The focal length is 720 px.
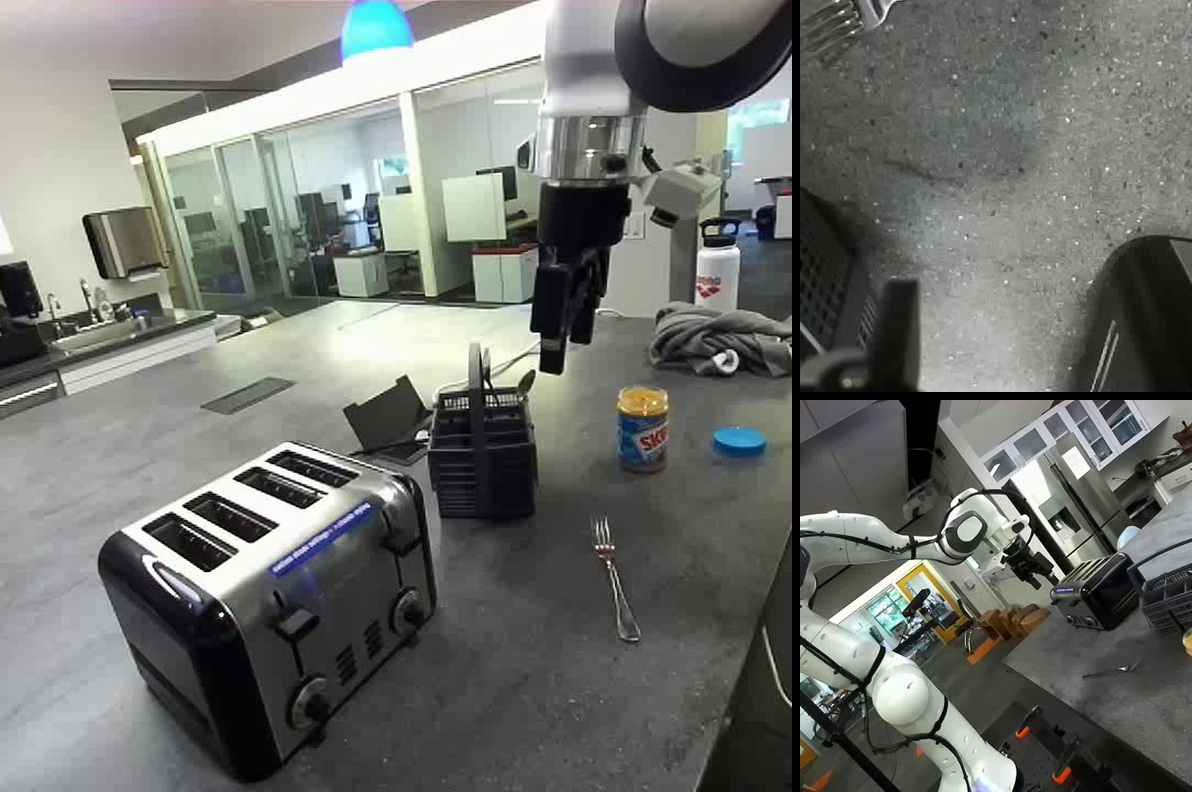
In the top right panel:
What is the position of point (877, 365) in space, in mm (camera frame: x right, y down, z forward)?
(-20, 29, 119)

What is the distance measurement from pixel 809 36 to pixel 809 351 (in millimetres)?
187

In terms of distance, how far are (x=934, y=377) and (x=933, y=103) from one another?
0.22m

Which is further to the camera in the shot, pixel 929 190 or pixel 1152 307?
pixel 929 190

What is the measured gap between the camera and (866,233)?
49.2cm

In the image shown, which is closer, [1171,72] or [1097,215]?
[1171,72]

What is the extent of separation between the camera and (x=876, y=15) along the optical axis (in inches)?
16.87

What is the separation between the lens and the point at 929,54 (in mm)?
440

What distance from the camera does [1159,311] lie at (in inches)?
16.36

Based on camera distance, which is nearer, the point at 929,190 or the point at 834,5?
the point at 834,5

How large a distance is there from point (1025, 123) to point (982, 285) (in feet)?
0.41

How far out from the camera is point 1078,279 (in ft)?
1.69

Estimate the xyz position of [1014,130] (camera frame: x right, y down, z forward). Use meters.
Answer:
(0.012, -0.042, 0.463)

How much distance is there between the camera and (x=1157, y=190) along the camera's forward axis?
485mm

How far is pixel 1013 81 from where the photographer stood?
0.45 m

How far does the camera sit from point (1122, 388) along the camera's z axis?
42.0 cm

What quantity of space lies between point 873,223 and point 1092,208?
150 mm

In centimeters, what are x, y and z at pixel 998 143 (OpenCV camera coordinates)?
(0.1, -3.3, 46.7)

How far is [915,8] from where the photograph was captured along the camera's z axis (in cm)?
42.8

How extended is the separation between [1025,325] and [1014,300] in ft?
0.08

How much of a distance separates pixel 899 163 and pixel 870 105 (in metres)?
0.04
